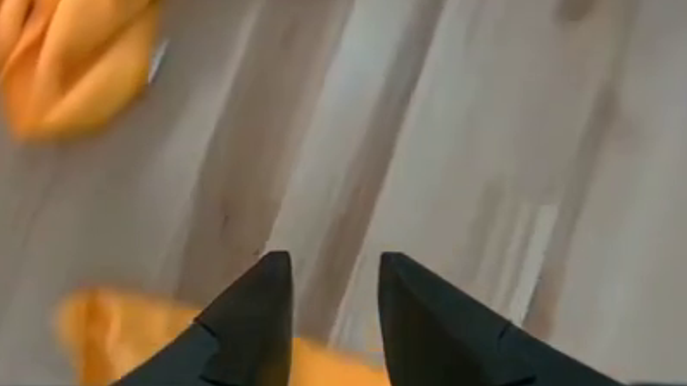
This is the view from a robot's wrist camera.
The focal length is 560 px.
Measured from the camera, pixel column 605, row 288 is 11.5 in away.
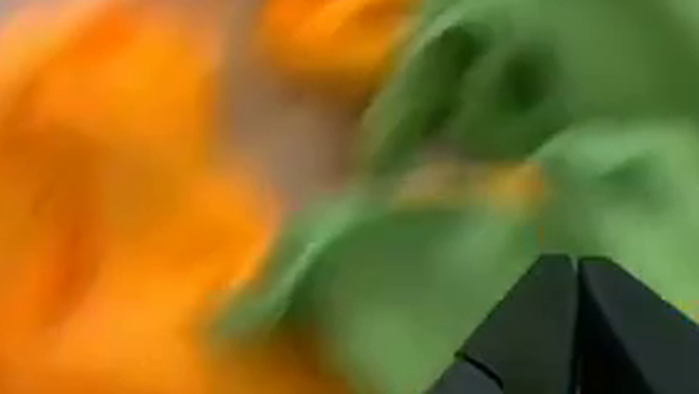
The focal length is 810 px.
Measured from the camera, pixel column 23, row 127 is 10.0 in away.
